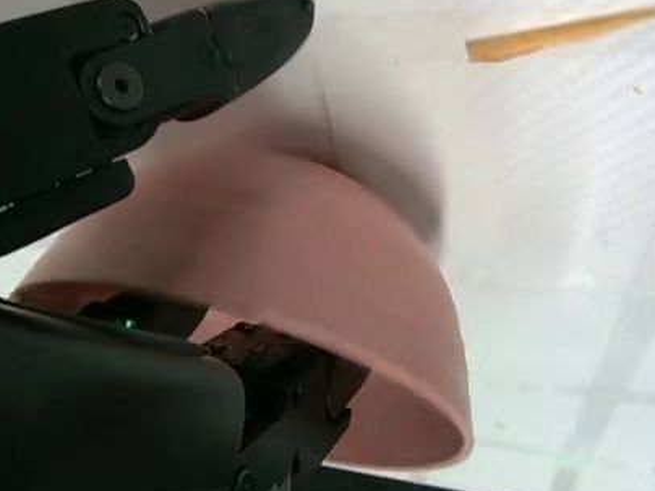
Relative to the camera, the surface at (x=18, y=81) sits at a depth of 3.0 in.
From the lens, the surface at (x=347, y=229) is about 5.5 in away.
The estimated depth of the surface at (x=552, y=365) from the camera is 11.1 in.
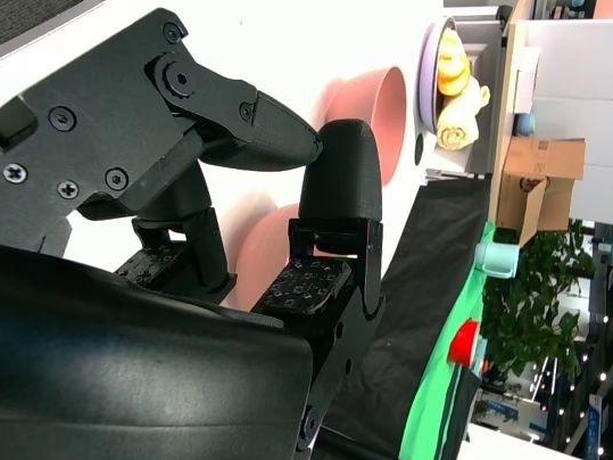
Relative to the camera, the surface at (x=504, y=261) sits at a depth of 38.2 in.
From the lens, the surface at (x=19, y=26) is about 32.0 in away.
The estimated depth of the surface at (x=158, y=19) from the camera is 3.4 in.
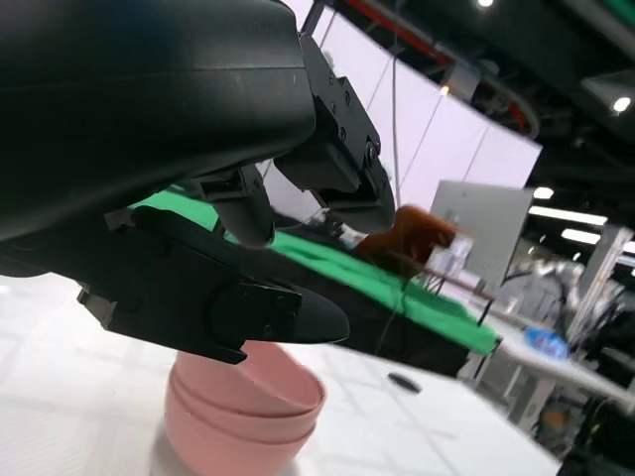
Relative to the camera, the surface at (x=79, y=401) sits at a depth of 12.1 in.
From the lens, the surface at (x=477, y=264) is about 55.7 in away.
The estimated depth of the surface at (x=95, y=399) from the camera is 12.5 in.
